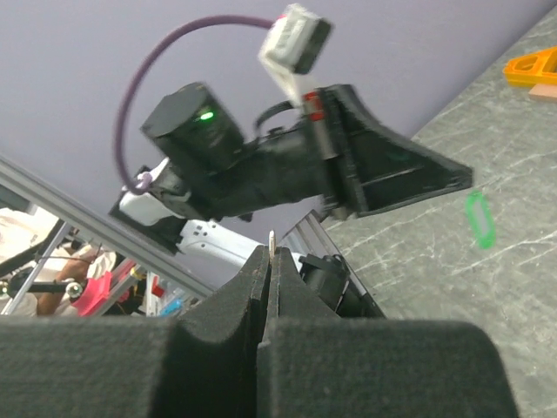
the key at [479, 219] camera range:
0.580 m
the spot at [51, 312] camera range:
1.353 m
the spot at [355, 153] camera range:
0.284 m
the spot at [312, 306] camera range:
0.086 m
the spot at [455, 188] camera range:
0.273 m
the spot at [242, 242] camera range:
0.572 m
